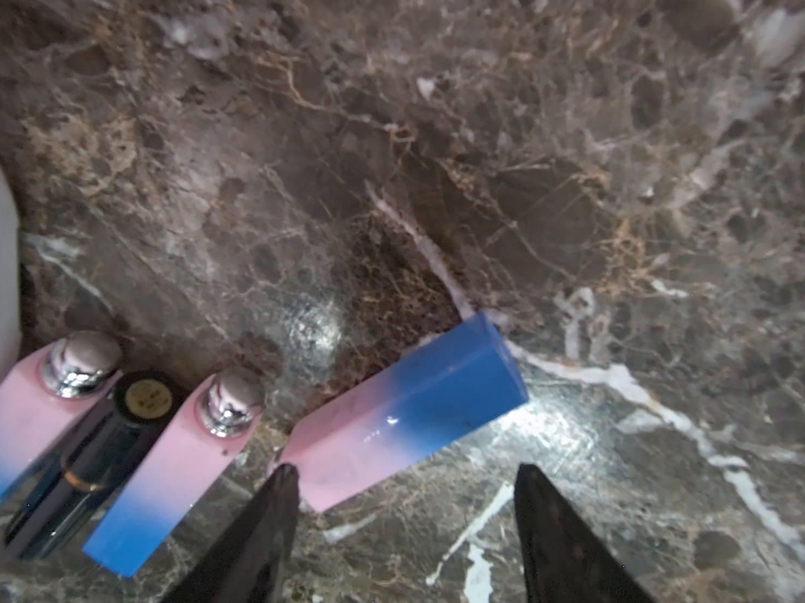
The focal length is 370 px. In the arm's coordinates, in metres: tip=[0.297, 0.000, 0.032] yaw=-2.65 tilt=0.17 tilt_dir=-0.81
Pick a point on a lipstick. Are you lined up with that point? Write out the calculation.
Lipstick: pixel (101, 450)
Spot straight below the gripper: (408, 471)
Offset right in the picture ≈ -0.088 m
Offset up in the picture ≈ 0.002 m
Picture right, in the arm's axes = (cos(yaw), sin(yaw)) = (cos(-2.65), sin(-2.65)) = (-0.882, -0.472)
Picture up, in the arm's axes = (-sin(yaw), cos(yaw)) = (0.472, -0.882)
Move = offset right × picture right + offset up × picture up = -0.088 × (-0.882, -0.472) + 0.002 × (0.472, -0.882) = (0.079, 0.040) m
Goal = tip + move = (0.297, 0.000) + (0.079, 0.040) = (0.376, 0.040) m
Distance to move = √(0.079² + 0.040²) = 0.089 m
Lined up (within 0.02 m)? 0.089 ≥ 0.02, so no
